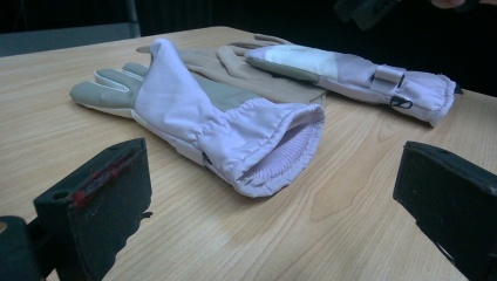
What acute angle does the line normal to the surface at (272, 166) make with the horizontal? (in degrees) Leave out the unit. 42
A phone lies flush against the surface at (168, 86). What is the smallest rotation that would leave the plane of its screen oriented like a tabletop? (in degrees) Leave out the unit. 43
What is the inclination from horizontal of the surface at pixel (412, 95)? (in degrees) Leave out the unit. 53
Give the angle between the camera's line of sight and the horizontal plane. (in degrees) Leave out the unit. 34
